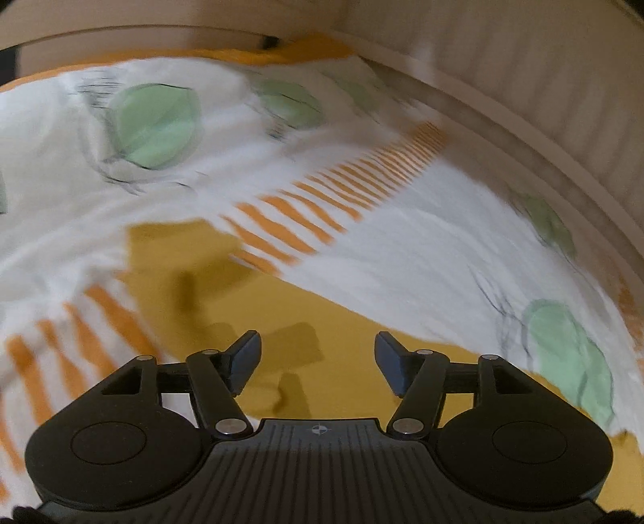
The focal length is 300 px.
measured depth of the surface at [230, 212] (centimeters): 28.6
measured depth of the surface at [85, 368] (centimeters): 13.3
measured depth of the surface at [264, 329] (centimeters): 20.1
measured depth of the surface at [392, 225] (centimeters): 36.2
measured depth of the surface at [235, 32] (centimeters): 55.0
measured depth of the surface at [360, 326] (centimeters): 23.0
